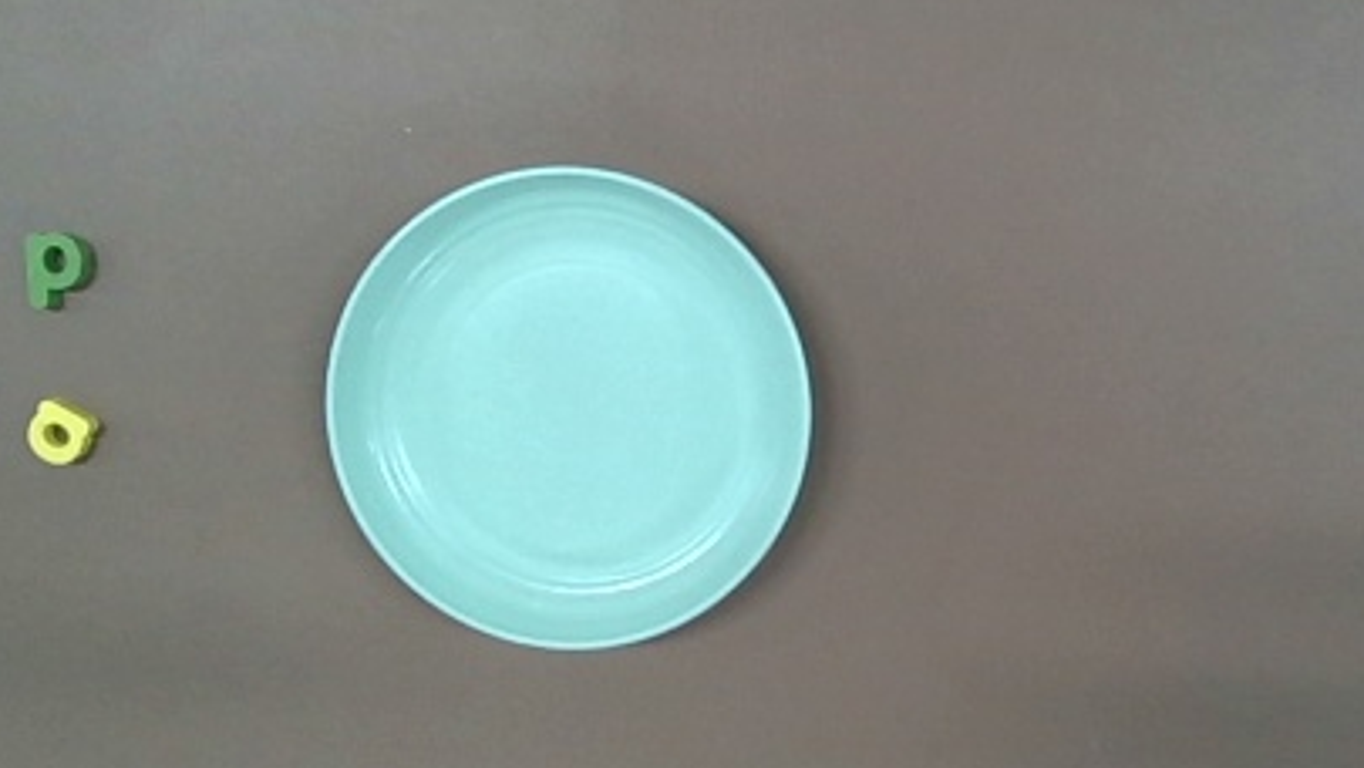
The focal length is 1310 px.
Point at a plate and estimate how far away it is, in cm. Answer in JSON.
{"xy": [567, 392], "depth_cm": 55.1}
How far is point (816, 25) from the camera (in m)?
0.534
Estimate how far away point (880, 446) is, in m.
0.554
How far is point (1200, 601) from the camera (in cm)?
55.7
